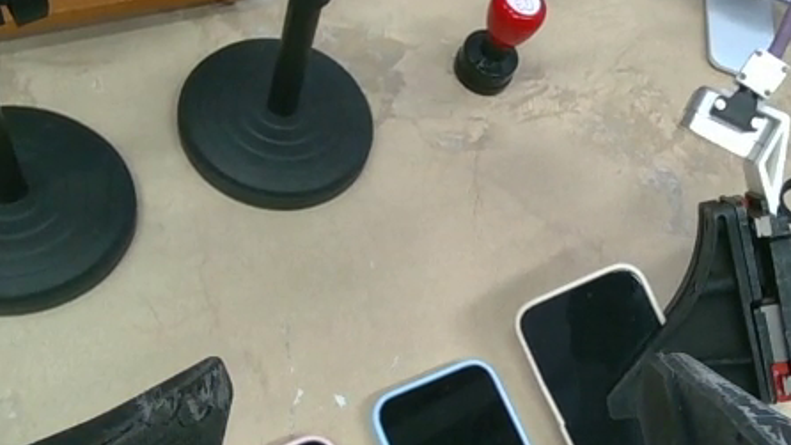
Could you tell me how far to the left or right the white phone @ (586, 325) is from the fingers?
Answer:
right by 6.6 centimeters
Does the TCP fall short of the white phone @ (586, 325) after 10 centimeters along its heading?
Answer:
yep
